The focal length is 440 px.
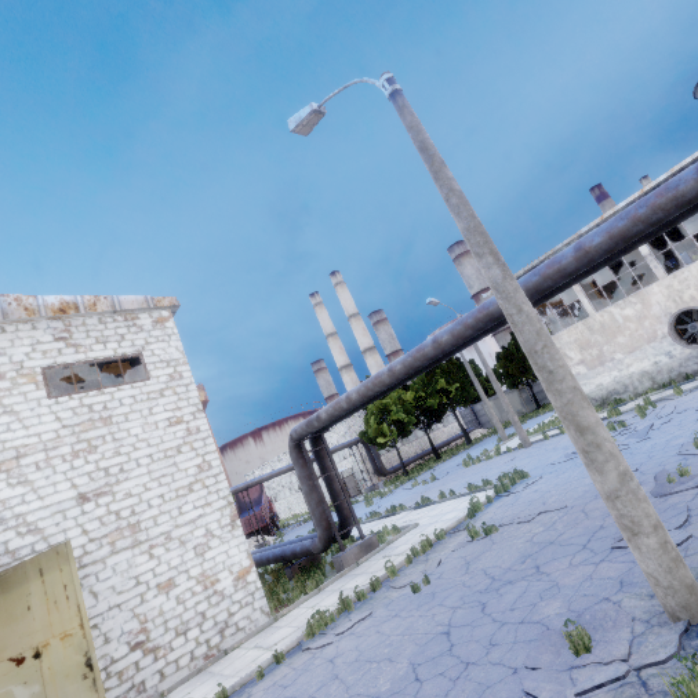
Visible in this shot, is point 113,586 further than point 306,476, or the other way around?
point 306,476

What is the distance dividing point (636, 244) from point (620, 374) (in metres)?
20.3

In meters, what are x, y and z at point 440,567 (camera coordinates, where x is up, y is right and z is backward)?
(-5.59, 2.38, -11.57)

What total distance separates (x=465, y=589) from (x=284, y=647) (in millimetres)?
4469

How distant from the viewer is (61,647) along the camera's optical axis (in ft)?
32.7

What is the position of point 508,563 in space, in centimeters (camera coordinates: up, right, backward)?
(-464, 348, -976)

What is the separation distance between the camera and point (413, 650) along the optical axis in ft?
25.7

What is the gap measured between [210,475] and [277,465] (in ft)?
149

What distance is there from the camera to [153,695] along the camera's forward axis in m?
11.7

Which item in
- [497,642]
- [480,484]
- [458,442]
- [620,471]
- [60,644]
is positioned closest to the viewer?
[620,471]

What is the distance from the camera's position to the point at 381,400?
1649 inches

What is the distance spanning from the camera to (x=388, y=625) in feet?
30.9

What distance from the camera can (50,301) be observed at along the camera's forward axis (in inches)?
552

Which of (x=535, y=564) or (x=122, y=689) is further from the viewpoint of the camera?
(x=122, y=689)

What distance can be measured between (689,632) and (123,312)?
16232mm

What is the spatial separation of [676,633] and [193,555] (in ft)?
40.1

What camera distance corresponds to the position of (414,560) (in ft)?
43.7

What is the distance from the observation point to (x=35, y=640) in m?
10.1

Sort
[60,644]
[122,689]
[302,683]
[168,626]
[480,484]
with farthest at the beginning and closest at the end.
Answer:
[480,484], [168,626], [122,689], [60,644], [302,683]

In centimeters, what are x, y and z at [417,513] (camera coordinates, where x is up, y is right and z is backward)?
(-762, 321, -2085)

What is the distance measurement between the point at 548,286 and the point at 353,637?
8453 millimetres

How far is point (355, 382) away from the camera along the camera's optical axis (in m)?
74.8

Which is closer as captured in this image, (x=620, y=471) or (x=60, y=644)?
(x=620, y=471)
